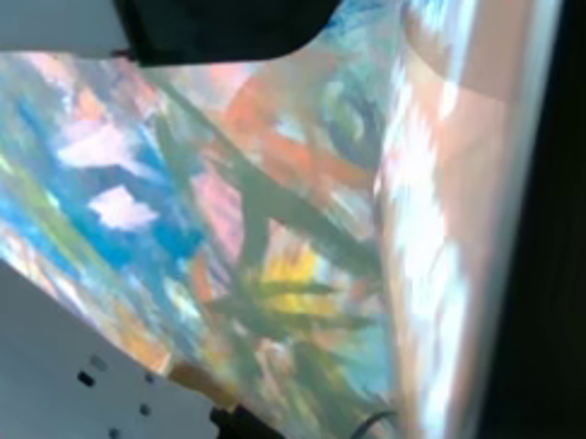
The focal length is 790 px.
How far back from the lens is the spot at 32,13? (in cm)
~22.0 cm
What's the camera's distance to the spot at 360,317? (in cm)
~127.9 cm
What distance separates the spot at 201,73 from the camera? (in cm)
~107.3 cm
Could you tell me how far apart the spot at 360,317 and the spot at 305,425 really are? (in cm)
~47.3 cm
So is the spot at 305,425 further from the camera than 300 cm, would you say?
nope
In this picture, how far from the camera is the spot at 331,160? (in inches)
~41.7 in
